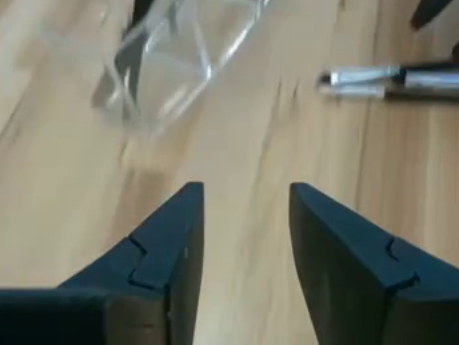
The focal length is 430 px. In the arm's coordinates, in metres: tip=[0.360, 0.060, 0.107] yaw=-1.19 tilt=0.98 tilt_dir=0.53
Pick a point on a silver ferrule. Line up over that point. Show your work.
Silver ferrule: at (418, 79)
Going straight down, the gripper lands at: (286, 309)
Gap right in the picture: about 0.090 m
Gap up in the picture: about 0.121 m
Picture right, in the arm's axes = (cos(yaw), sin(yaw)) = (cos(-1.19), sin(-1.19)) = (0.372, -0.928)
Picture up, in the arm's axes = (-sin(yaw), cos(yaw)) = (0.928, 0.372)
Move = gap right * picture right + gap up * picture up = 0.090 * (0.372, -0.928) + 0.121 * (0.928, 0.372) = (0.146, -0.039) m
Target = tip + move = (0.360, 0.060) + (0.146, -0.039) = (0.506, 0.021) m
Length of the move = sqrt(0.146^2 + (-0.039)^2) = 0.151 m
Lined up before moving (within 0.02 m)? 0.151 >= 0.02, so no
